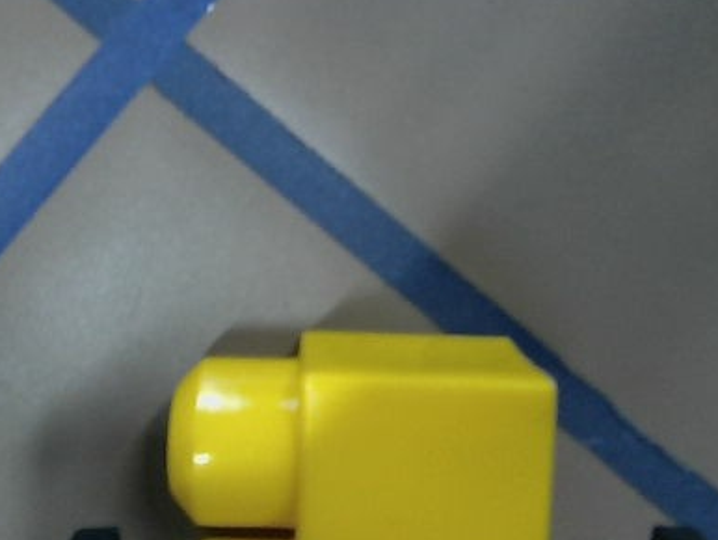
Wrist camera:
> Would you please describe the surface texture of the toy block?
The block looks smooth and shiny, with bright highlights on its rounded stud.
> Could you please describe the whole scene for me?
A yellow toy block with a rounded stud lies on its side on a plain grey surface, partly cut off by the bottom of the photo. Two blue strips that look like tape cross near the upper left, and one runs diagonally behind the block toward the lower right. Small dark shapes are just visible at the bottom corners.
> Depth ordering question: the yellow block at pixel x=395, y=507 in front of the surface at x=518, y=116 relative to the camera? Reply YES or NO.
YES.
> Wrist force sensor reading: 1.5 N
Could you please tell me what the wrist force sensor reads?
It reads 1.5 N.
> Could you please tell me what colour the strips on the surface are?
The strips on the surface are blue.
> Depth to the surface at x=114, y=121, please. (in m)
Roughly 0.154 m.
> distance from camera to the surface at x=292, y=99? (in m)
Roughly 0.156 m.
